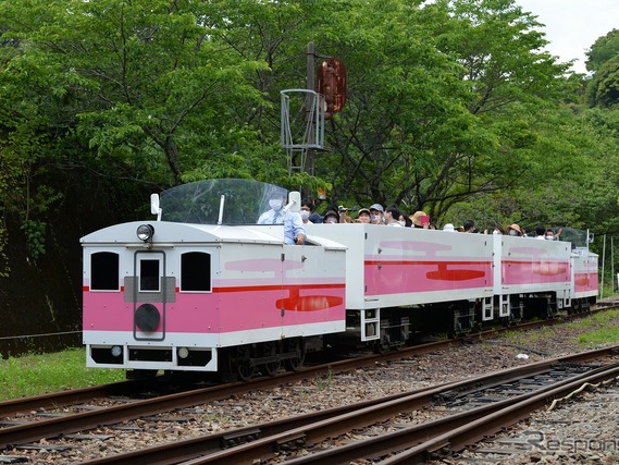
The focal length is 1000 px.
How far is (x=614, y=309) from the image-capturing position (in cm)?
3353

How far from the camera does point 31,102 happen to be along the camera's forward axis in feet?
70.2

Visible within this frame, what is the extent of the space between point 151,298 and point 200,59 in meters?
8.71

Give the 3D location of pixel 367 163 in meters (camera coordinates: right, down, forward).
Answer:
(1.87, -2.22, 32.34)

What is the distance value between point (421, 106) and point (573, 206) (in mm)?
23268

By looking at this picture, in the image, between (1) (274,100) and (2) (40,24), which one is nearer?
(2) (40,24)

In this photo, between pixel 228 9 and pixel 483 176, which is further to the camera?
pixel 483 176

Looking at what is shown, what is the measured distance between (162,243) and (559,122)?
2617cm

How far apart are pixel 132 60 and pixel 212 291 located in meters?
8.98

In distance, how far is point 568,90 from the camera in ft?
119

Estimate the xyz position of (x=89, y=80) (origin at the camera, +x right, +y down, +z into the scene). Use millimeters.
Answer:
(-4305, -2984, 19590)

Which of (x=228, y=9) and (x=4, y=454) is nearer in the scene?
(x=4, y=454)

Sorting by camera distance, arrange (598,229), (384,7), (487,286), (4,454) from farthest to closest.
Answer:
(598,229) → (384,7) → (487,286) → (4,454)

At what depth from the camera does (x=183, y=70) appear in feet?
64.0

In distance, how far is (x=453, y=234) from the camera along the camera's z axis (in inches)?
826

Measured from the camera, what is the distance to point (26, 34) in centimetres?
2038

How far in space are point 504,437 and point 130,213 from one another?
16.1m

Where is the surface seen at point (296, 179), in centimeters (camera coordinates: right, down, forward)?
(-27, -112, 2102)

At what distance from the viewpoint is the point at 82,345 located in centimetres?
2154

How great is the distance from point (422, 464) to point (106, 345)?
5686 mm

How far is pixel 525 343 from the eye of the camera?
21409 mm

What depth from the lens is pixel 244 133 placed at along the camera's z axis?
69.4 ft

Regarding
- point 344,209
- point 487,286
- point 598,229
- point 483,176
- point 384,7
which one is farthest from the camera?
point 598,229
